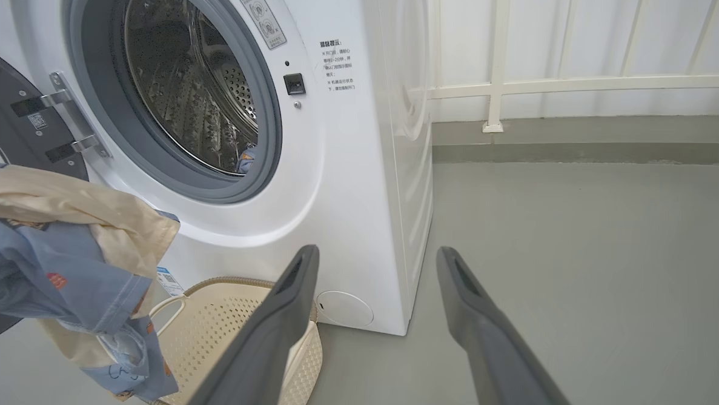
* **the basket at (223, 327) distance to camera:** 59.0 cm.
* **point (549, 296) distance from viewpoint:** 53.6 cm.
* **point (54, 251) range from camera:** 21.7 cm.
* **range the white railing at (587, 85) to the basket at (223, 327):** 116.2 cm.
